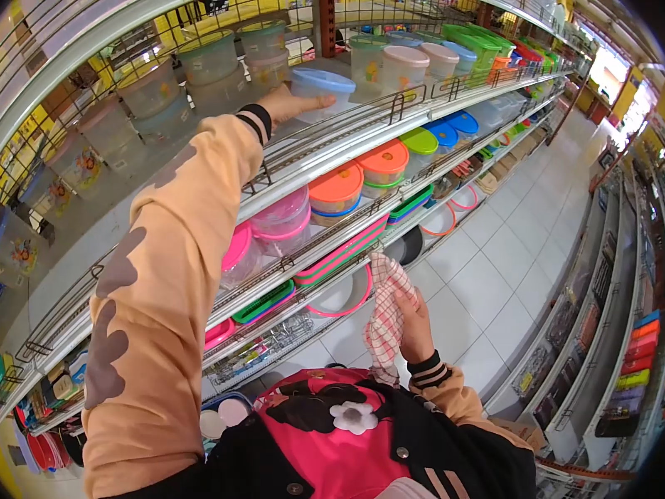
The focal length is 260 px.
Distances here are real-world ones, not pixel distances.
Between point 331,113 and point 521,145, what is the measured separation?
245.9cm

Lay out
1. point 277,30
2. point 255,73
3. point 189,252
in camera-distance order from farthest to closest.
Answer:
point 255,73, point 277,30, point 189,252

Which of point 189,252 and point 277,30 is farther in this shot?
point 277,30

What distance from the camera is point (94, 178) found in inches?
13.21

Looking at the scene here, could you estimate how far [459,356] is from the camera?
1.322 metres

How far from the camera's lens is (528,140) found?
181.6cm

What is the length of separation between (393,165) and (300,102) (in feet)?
1.253

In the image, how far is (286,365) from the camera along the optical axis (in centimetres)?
128.5

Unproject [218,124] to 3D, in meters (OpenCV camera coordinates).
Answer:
(-0.110, -0.123, 0.210)

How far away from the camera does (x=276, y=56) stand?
17.02 inches

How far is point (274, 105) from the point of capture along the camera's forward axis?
274mm

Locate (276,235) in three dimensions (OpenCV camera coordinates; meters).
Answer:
(-0.119, -0.030, 0.534)

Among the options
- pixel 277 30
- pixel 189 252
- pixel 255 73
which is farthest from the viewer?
pixel 255 73

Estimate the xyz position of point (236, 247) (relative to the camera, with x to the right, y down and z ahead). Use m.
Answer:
(-0.195, -0.003, 0.491)

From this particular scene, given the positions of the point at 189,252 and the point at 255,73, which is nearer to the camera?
the point at 189,252

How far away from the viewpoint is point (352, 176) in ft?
1.937

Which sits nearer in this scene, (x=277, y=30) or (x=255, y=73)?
(x=277, y=30)

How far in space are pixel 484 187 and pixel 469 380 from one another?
1337 millimetres

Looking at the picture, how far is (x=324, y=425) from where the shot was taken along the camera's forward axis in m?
0.218

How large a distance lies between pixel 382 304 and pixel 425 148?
492mm

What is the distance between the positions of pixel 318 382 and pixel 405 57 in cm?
55.1

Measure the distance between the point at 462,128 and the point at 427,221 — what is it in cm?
72.9

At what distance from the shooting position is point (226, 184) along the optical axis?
0.723 feet
